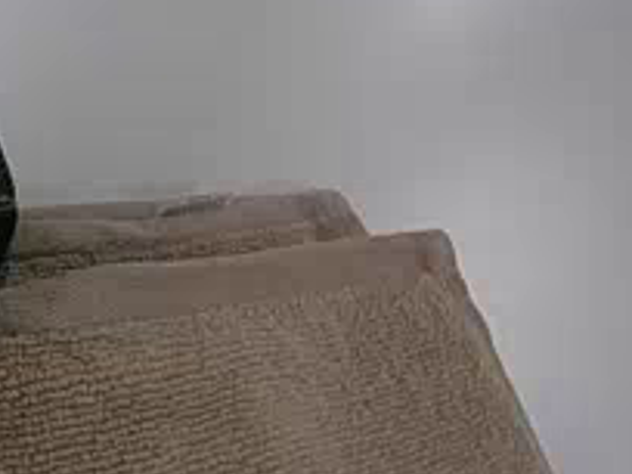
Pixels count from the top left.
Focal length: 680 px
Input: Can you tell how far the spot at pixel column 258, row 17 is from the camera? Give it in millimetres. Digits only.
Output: 291
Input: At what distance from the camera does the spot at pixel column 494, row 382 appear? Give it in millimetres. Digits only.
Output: 257
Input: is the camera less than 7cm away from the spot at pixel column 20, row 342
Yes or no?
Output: no
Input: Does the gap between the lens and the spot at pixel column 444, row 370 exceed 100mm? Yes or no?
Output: yes
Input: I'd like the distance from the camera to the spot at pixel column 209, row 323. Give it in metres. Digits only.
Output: 0.199
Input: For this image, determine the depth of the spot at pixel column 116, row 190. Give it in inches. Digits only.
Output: 8.6
